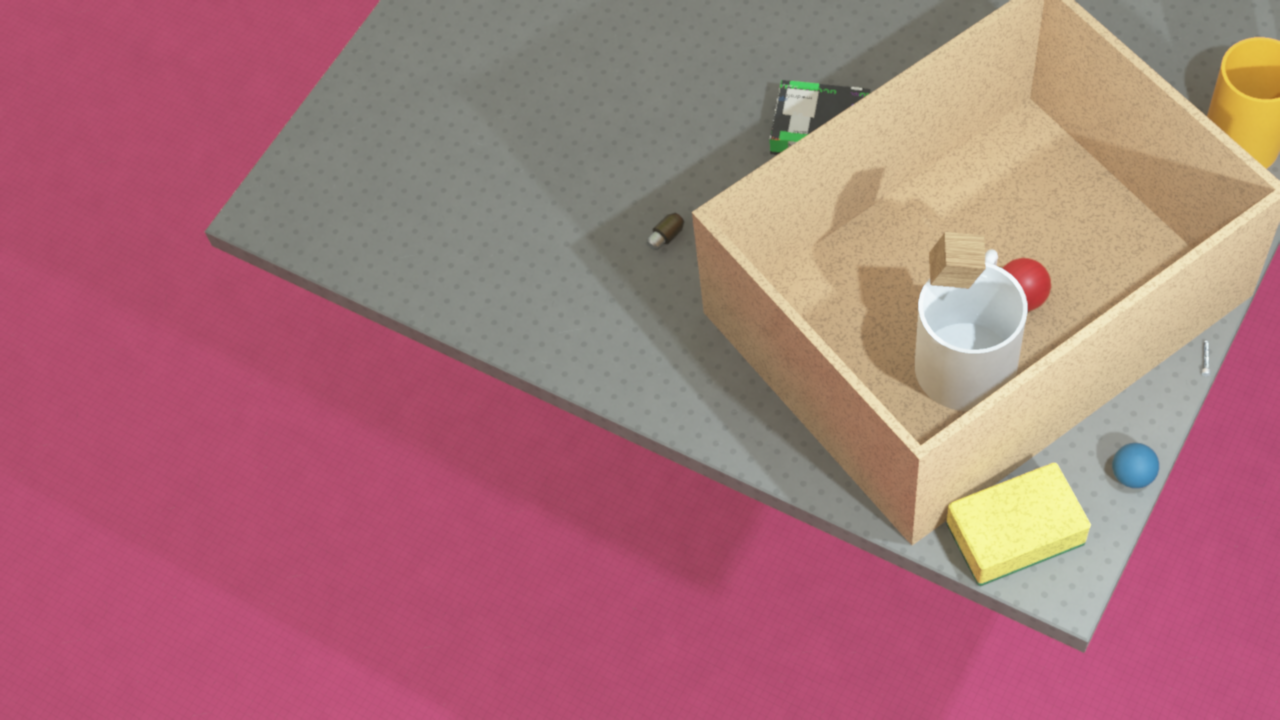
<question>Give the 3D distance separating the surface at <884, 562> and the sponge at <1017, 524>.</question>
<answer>Approximately 3 feet</answer>
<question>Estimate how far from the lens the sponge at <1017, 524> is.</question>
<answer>Approximately 5 feet</answer>
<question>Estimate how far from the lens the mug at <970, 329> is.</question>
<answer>Approximately 6 feet</answer>
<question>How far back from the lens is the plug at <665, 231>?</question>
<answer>Approximately 6 feet</answer>
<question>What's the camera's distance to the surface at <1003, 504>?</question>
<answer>Approximately 5 feet</answer>
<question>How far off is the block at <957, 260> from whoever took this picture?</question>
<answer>Approximately 5 feet</answer>
